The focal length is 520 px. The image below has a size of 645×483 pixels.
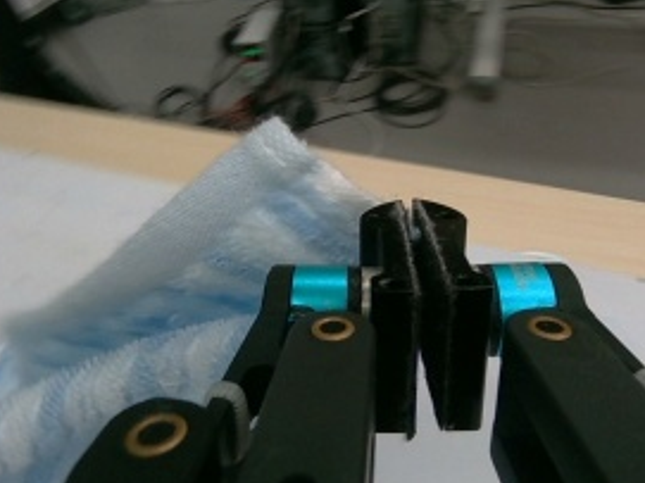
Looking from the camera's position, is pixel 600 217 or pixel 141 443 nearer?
pixel 141 443

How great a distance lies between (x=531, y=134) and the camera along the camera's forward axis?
4.375 ft

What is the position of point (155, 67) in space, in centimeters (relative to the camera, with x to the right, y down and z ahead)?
(-58.6, -61.6, 185.0)

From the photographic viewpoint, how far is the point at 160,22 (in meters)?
2.100

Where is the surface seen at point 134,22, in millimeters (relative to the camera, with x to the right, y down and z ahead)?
(-763, -894, 2128)

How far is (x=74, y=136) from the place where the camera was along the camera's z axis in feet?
1.322

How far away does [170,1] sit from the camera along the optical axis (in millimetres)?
2236

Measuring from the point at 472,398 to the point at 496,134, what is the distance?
4.535 ft

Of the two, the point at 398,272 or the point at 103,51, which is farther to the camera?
the point at 103,51

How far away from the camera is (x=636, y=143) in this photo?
125.9 cm

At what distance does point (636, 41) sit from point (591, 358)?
1893 mm

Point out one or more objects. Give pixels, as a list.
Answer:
- fluffy towel (148, 360)

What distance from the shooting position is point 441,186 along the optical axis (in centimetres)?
31.7

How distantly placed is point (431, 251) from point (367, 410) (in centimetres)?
3.8

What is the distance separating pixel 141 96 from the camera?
1.730m

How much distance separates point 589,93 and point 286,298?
5.239ft

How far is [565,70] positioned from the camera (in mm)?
1505

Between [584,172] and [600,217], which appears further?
[584,172]
